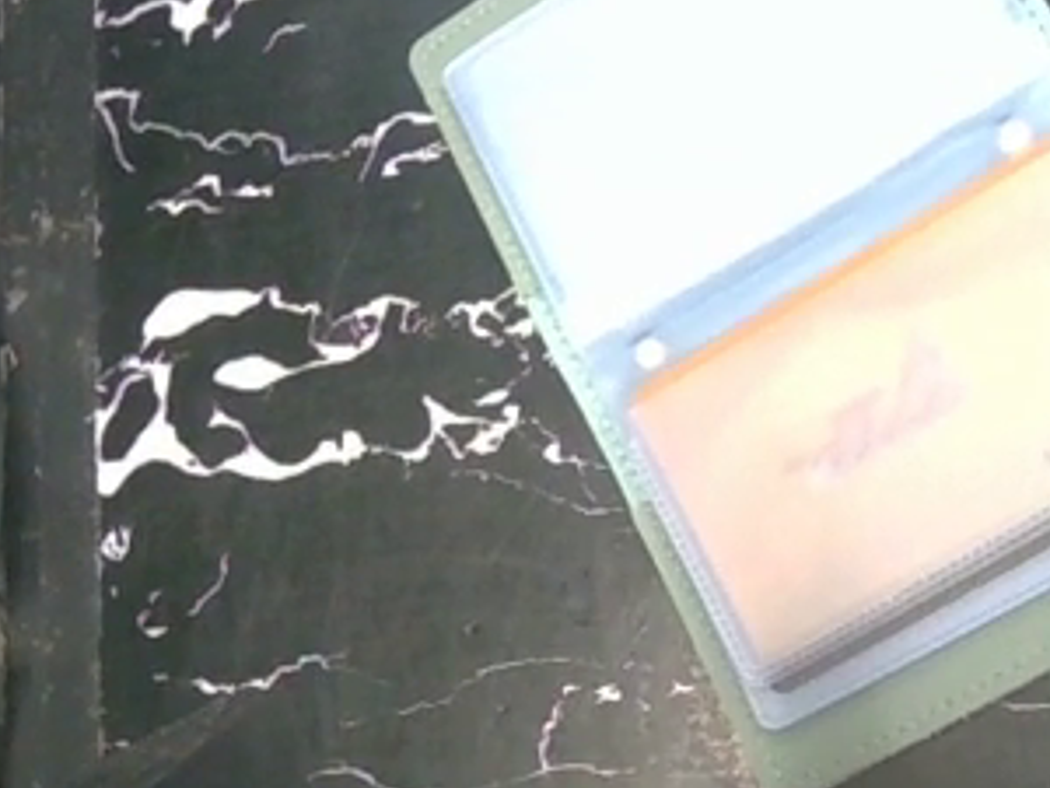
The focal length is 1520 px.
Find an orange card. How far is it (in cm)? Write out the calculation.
Pixel: (999, 369)
Edges: (865, 250), (1018, 541)
Span in the image = √((1018 − 865)² + (541 − 250)²) = 329 px
Physical span ≈ 5.5 cm
Depth = focal length × physical span / span in the image = 1520 × 5.5 / 329 = 25.4 cm
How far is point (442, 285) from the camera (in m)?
0.284
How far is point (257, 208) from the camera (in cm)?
29.7
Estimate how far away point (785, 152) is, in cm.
26.0
